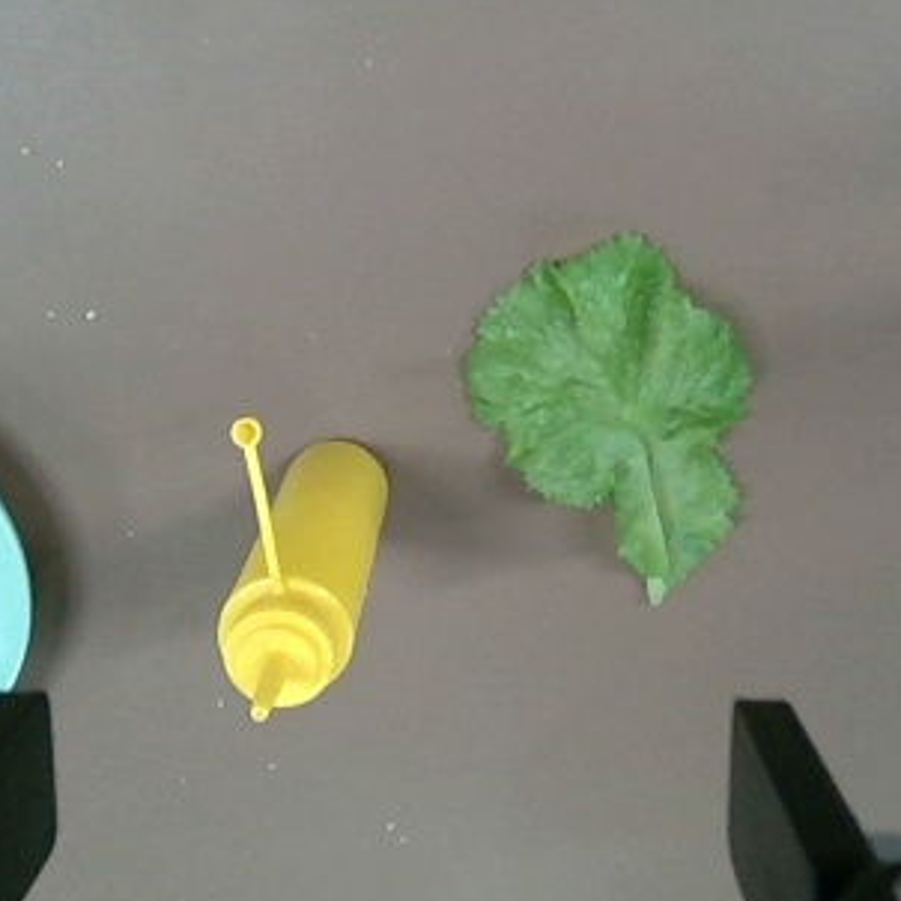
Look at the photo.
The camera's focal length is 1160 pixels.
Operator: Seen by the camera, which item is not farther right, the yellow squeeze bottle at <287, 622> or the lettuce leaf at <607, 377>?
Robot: The yellow squeeze bottle
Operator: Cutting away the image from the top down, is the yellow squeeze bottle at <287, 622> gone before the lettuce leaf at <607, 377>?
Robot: No
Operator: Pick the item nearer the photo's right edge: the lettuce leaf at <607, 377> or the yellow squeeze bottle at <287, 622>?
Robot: The lettuce leaf
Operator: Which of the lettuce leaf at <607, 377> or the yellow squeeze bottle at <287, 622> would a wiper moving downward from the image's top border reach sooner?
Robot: The lettuce leaf
